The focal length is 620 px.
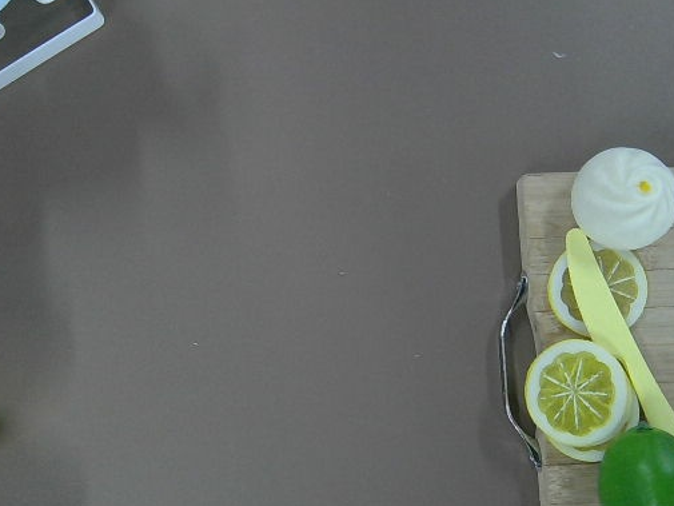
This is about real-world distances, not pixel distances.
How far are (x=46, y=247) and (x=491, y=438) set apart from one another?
304 mm

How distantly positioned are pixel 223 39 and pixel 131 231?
14.0 cm

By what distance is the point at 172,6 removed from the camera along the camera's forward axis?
42.1 centimetres

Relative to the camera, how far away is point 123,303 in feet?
1.291

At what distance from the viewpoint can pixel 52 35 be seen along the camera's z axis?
1.365 feet

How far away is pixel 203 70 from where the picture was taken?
0.413 metres

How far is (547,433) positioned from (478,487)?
0.192ft

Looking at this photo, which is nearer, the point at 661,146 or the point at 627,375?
the point at 627,375

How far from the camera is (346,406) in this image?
37.9 cm

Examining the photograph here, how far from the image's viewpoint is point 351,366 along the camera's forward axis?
0.382 metres

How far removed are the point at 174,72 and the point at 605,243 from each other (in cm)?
29.1

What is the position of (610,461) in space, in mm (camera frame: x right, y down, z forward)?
(147, 112, 328)

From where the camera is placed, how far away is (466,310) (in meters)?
0.384

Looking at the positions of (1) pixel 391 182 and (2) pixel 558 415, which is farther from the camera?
(1) pixel 391 182

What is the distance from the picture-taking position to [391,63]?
409 mm

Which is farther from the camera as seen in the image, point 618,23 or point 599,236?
point 618,23

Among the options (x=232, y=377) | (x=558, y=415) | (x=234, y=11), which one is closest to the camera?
(x=558, y=415)

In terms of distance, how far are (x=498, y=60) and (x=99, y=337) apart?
1.020 feet

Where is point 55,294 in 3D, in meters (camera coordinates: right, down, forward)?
(-0.178, 0.026, 0.396)

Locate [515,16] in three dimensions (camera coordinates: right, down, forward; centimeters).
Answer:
(11.8, -15.5, 41.0)

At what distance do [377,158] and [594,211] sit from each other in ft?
0.445

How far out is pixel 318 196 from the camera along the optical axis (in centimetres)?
39.8

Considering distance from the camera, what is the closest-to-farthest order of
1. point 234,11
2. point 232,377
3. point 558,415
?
point 558,415
point 232,377
point 234,11
